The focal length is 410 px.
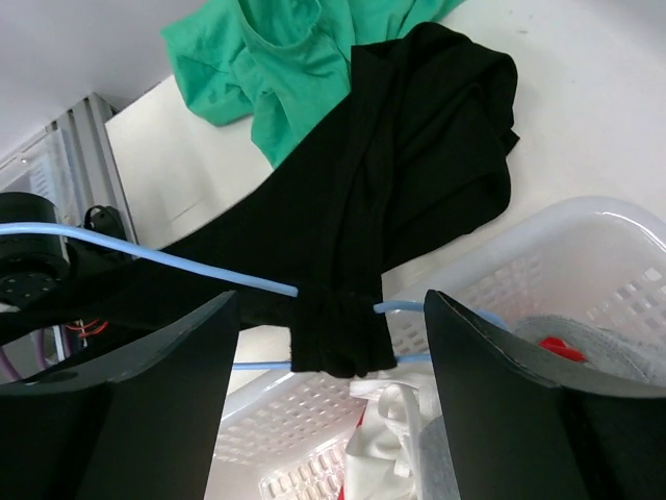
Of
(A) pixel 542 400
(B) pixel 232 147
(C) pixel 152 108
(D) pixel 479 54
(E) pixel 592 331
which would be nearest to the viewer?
(A) pixel 542 400

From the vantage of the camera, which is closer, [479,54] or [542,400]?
[542,400]

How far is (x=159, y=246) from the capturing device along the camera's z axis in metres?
0.440

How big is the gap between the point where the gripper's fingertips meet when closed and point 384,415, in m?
0.118

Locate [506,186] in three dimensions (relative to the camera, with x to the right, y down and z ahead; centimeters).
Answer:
(13.1, -5.2, 30.8)

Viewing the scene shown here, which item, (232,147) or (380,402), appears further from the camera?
(232,147)

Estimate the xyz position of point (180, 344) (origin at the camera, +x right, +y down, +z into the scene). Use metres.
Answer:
(-0.036, 0.021, 0.095)

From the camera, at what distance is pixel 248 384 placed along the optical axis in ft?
0.790

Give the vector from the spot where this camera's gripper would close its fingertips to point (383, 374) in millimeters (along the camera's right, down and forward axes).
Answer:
(30, 52, 87)

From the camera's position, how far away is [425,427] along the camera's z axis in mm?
202

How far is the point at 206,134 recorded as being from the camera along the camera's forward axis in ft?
1.552

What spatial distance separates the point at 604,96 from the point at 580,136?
43 mm

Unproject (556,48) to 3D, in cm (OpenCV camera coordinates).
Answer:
(20.3, -18.9, 36.7)

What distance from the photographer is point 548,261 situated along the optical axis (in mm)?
237

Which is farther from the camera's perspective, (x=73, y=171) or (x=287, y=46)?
(x=73, y=171)

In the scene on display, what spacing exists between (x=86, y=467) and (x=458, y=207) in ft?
0.970

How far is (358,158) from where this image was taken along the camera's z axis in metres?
0.313

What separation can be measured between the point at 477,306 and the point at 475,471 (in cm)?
16.2

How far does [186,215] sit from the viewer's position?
44.2 centimetres

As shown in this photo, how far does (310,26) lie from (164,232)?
25.8cm

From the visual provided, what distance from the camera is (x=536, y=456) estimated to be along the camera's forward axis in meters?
0.069

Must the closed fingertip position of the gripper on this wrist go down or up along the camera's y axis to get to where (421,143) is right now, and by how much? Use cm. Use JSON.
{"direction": "up", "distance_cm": 10.6}

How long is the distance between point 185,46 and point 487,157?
0.377 m

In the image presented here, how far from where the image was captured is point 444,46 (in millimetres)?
320

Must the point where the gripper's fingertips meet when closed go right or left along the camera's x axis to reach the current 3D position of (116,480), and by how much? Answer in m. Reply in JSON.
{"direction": "left", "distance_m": 0.037}

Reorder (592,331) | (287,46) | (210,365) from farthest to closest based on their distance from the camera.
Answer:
(287,46)
(592,331)
(210,365)

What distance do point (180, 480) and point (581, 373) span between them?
9.1cm
